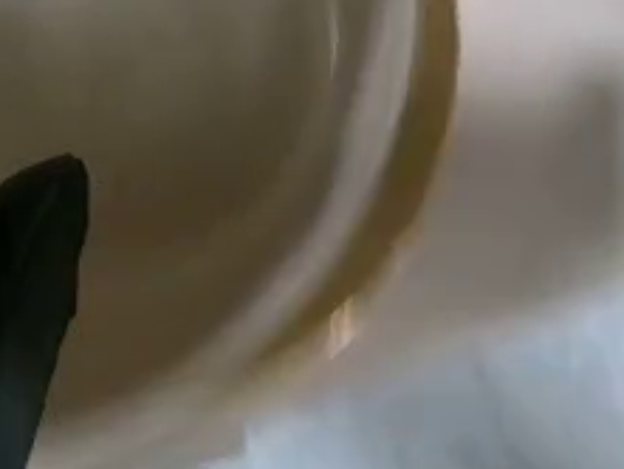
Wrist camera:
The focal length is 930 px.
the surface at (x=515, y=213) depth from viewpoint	21 cm
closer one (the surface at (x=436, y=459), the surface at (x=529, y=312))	the surface at (x=529, y=312)
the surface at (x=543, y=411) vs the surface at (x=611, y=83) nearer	the surface at (x=611, y=83)
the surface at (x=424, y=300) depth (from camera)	22 cm
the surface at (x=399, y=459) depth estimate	64 cm
